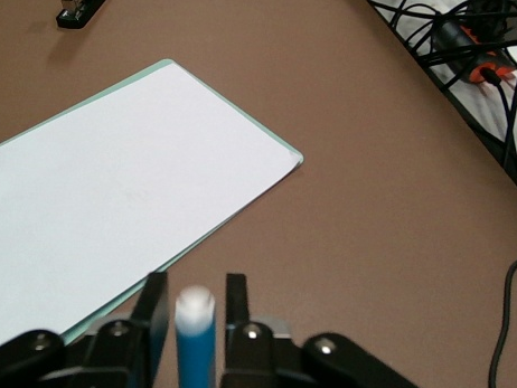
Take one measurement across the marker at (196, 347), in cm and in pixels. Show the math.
Physical span ~ 1.4 cm
Edges: (177, 347), (215, 347)
Span in pixels = 215 - 177 = 38 px
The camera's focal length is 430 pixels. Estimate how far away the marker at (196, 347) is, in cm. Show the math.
Distance from the camera = focal length * physical span / span in pixels = 430 * 1.4 / 38 = 15.8 cm
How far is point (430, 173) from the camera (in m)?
0.393
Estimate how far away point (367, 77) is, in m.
0.492
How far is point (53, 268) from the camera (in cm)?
33.6
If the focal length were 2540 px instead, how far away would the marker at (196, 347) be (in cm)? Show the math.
Distance from the camera = focal length * physical span / span in pixels = 2540 * 1.4 / 38 = 93.6 cm
